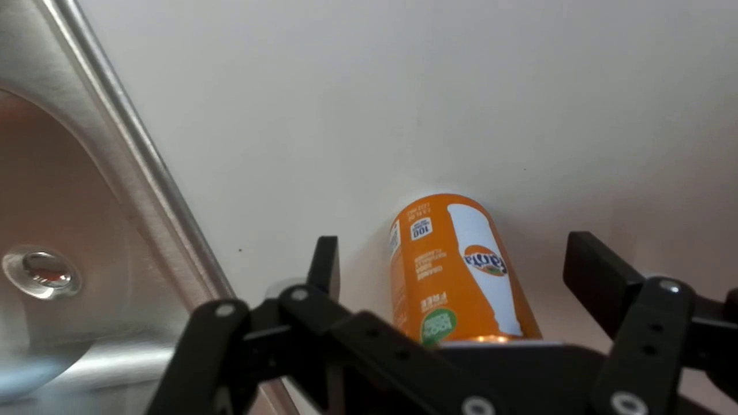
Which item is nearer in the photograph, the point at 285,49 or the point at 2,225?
the point at 285,49

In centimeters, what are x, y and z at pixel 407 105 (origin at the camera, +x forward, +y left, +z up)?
(19.5, -1.8, 4.7)

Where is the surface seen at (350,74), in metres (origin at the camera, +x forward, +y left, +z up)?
(0.187, 0.008, 0.059)

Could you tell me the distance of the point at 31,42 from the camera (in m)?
0.177

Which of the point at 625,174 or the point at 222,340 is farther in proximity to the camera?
the point at 625,174

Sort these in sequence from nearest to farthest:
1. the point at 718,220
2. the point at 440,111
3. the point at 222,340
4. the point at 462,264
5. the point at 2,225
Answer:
the point at 222,340 < the point at 462,264 < the point at 440,111 < the point at 718,220 < the point at 2,225

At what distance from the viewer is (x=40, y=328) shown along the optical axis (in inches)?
16.77

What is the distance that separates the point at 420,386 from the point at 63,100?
204 mm

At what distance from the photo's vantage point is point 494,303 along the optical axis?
6.02 inches

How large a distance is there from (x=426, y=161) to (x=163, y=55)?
129 mm

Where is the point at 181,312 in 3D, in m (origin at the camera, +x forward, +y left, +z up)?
(0.394, 0.174, -0.097)

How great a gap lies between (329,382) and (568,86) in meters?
0.165

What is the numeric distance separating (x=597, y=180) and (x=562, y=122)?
0.131 ft

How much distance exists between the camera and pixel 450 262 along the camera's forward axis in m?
0.172

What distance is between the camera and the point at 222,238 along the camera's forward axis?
0.775 feet

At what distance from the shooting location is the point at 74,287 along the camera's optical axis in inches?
15.59

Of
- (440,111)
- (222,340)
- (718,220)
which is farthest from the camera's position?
(718,220)

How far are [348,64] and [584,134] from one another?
117 mm

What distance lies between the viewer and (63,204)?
1.126 feet

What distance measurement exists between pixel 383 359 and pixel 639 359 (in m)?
0.049

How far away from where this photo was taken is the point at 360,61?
0.605 feet

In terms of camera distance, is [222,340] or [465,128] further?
[465,128]

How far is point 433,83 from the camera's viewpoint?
0.189 meters
